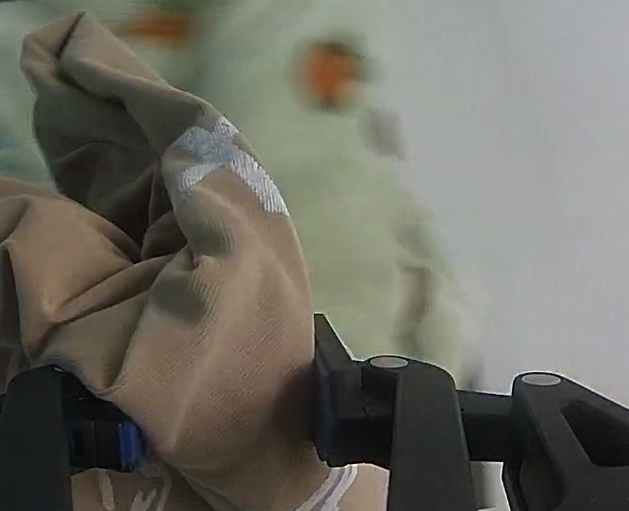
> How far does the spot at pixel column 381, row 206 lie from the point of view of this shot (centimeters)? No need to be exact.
Estimated at 56 cm.
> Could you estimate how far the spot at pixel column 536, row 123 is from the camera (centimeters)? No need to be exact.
Roughly 76 cm.
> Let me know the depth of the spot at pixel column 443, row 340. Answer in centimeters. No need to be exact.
64 cm, roughly.
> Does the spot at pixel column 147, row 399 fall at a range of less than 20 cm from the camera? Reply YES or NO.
YES
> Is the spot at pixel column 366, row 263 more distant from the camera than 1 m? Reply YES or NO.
NO
